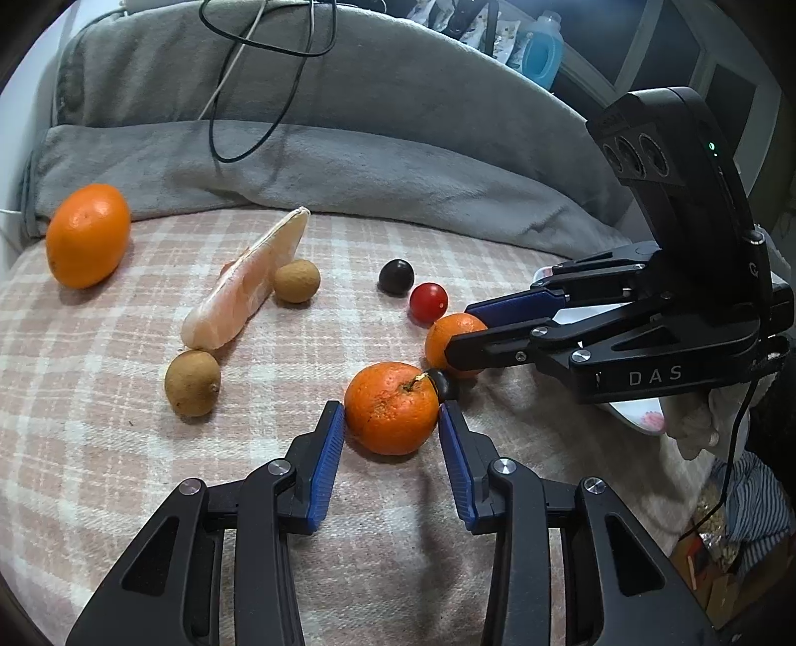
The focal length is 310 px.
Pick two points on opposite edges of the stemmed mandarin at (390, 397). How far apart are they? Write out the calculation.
True size ≈ 4.0 cm
Edge pixels: (384, 361), (400, 455)
Size in the image = sqrt((400 - 384)^2 + (455 - 361)^2) = 95 px
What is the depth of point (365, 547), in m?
0.095
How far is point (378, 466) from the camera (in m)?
0.121
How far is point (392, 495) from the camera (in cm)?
11.3
